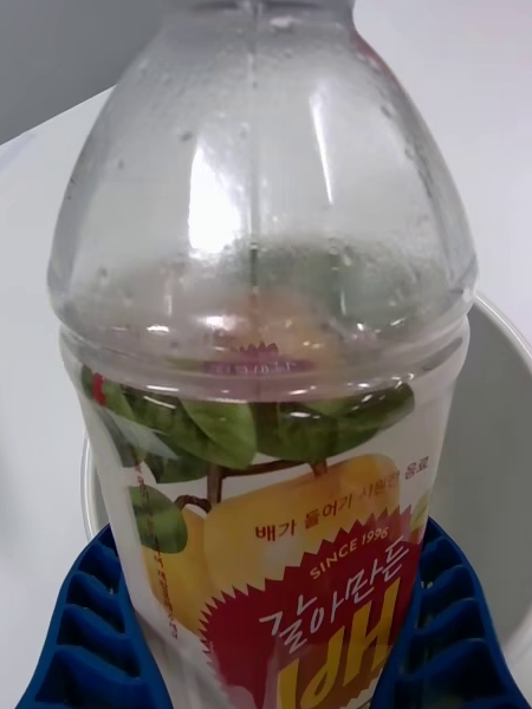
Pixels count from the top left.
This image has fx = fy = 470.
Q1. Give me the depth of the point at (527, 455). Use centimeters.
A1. ~20.4 centimeters

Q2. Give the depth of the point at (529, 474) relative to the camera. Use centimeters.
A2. ~20.3 centimeters

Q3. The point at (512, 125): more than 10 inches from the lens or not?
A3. yes

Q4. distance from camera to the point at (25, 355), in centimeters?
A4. ~49.4 centimeters

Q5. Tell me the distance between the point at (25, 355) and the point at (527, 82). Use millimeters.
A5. ~657 millimeters

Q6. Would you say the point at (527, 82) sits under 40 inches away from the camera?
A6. yes

